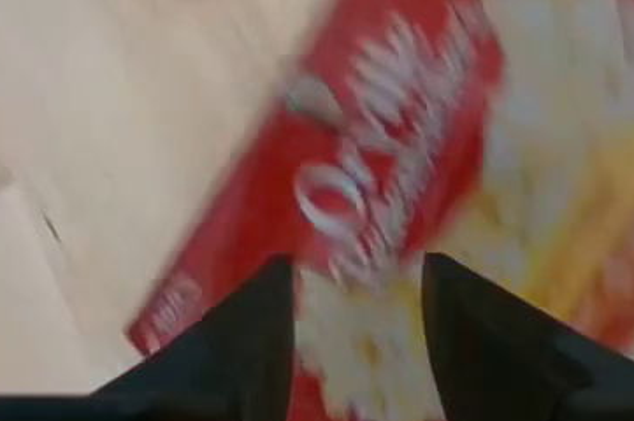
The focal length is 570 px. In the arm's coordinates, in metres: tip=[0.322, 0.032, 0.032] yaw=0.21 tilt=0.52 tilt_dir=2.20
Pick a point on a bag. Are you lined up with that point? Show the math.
Bag: at (490, 192)
Spot straight below the gripper: (378, 270)
Offset right in the picture ≈ 0.025 m
Offset up in the picture ≈ 0.018 m
Picture right, in the arm's axes = (cos(yaw), sin(yaw)) = (cos(0.21), sin(0.21)) = (0.978, 0.208)
Picture up, in the arm's axes = (-sin(yaw), cos(yaw)) = (-0.208, 0.978)
Move = offset right * picture right + offset up * picture up = 0.025 * (0.978, 0.208) + 0.018 * (-0.208, 0.978) = (0.021, 0.023) m
Target = tip + move = (0.322, 0.032) + (0.021, 0.023) = (0.343, 0.055) m
Distance to move = sqrt(0.021^2 + 0.023^2) = 0.031 m
Lined up (within 0.02 m)? 0.031 >= 0.02, so no
